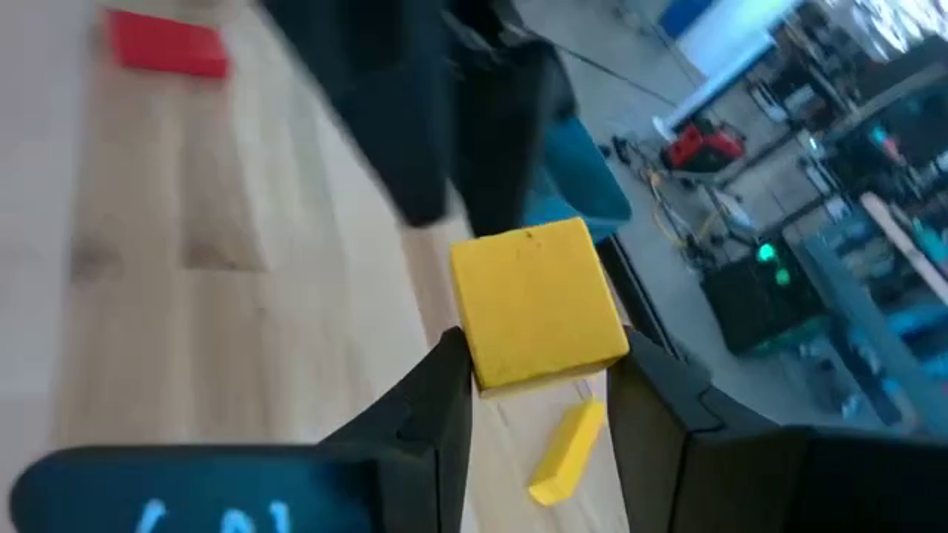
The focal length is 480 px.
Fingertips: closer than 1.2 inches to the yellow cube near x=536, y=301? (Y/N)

Y

